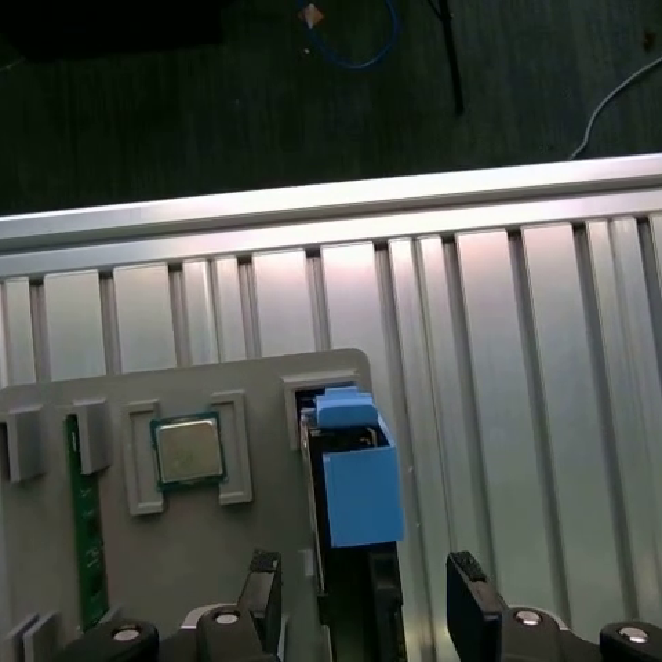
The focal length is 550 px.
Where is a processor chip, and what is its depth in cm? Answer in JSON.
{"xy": [185, 440], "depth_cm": 28.2}
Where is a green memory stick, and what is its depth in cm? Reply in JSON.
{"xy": [84, 486], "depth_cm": 27.7}
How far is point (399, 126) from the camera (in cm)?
116.1
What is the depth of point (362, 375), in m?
0.300
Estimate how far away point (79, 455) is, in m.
0.274
